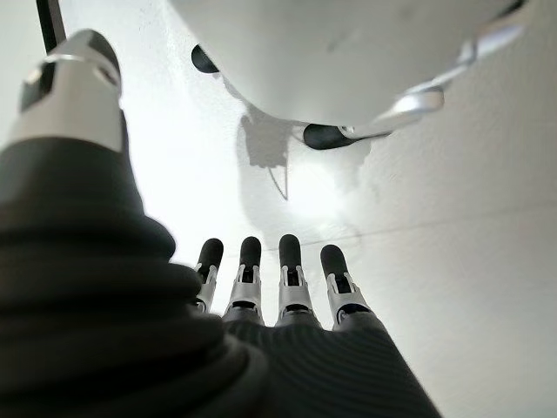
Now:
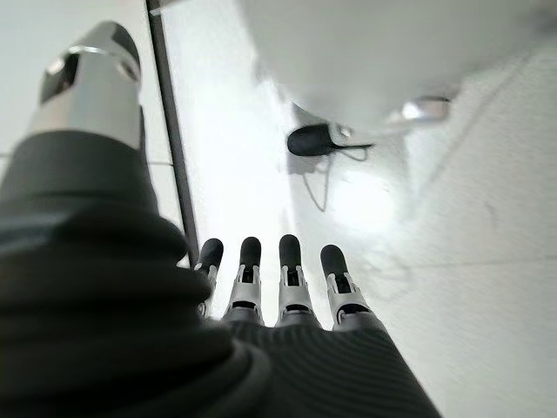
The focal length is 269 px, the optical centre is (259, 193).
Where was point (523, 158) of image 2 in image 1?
[392, 141]
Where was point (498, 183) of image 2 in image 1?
[373, 164]
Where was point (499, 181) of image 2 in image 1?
[374, 162]
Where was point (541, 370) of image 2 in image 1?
[416, 316]
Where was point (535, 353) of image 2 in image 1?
[410, 303]
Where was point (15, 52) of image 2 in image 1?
out of view
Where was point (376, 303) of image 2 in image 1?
hidden
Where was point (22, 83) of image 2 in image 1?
out of view
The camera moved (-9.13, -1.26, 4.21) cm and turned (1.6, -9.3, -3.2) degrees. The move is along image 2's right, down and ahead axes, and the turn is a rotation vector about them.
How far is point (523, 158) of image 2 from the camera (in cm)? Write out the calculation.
In image 1: (392, 141)
Lens distortion: too large to triangulate
Estimated depth ≈ 49.7 cm
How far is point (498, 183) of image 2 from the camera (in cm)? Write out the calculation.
In image 1: (373, 164)
Lens distortion: too large to triangulate
Estimated depth ≈ 50.7 cm
